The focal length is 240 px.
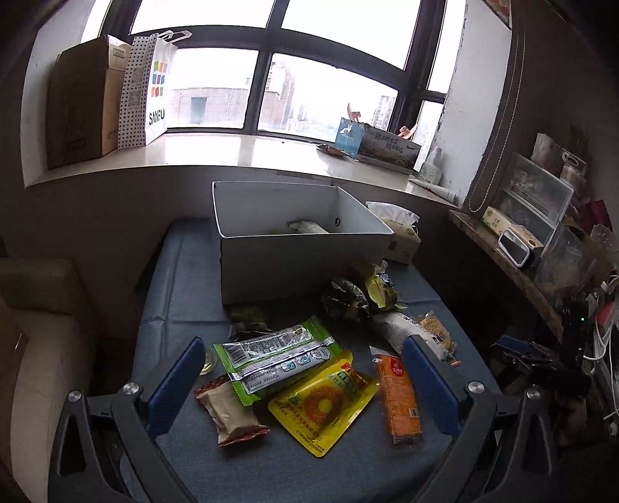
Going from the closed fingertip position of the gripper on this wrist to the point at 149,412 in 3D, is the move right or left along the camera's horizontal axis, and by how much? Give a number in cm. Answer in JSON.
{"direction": "left", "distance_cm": 5.1}

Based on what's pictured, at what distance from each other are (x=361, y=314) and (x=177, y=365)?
28.8 cm

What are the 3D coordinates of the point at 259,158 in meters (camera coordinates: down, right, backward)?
(-0.287, -0.119, -0.569)

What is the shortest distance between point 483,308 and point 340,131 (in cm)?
123.1

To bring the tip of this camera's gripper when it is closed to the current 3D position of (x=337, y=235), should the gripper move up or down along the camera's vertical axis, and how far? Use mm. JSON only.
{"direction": "up", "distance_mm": 82}

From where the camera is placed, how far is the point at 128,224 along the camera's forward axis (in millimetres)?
471

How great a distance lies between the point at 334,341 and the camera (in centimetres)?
31.1

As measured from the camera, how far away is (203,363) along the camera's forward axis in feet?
0.330

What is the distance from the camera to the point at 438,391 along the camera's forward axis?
7.0cm

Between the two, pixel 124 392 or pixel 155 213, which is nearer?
pixel 124 392

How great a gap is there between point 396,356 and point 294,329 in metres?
0.161

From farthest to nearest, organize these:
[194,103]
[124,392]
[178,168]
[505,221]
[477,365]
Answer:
[194,103], [505,221], [178,168], [477,365], [124,392]

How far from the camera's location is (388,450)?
213mm

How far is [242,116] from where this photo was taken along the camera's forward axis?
863 mm

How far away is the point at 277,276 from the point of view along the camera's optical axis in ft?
1.139

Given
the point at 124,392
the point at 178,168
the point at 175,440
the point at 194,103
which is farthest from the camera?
the point at 194,103

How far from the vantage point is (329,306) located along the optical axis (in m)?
0.356

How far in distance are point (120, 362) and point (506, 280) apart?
6.114 feet

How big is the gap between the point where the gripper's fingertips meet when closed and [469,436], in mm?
101

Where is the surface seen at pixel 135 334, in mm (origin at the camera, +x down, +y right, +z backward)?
(249, -644, -708)

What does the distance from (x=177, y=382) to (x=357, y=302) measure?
0.288 metres

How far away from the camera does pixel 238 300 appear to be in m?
0.349

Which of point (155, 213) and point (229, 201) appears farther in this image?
point (155, 213)

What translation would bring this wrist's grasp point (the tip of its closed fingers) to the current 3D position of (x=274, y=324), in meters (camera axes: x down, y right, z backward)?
(0.047, -0.044, -0.208)

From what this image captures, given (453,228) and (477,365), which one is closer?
(477,365)

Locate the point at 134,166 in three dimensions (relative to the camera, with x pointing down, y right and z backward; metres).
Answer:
(-0.235, -0.392, -0.405)

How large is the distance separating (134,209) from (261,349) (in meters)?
0.475
